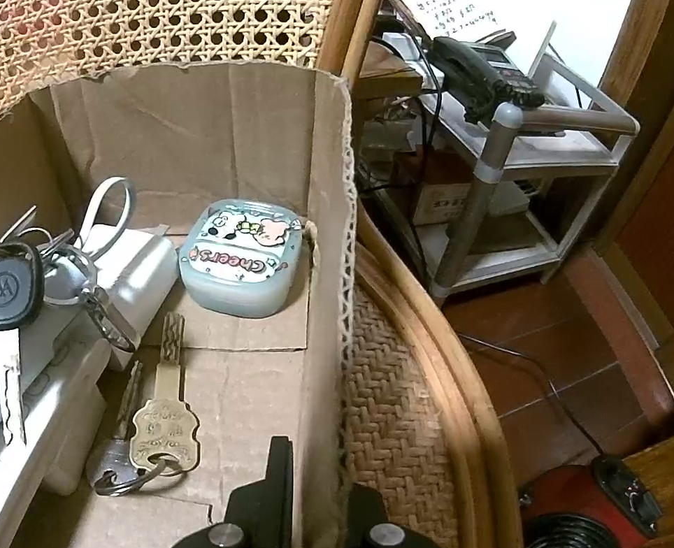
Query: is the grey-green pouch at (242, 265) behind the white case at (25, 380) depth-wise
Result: Yes
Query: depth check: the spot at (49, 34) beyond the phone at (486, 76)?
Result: No
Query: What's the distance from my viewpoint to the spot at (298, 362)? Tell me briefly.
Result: Roughly 193 millimetres.
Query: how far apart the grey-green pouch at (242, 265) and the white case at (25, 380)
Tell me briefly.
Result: Roughly 107 millimetres.
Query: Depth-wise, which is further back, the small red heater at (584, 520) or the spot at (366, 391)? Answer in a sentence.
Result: That would be the small red heater at (584, 520).
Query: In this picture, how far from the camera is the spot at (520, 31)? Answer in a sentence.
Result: The spot at (520, 31) sits about 670 millimetres away.
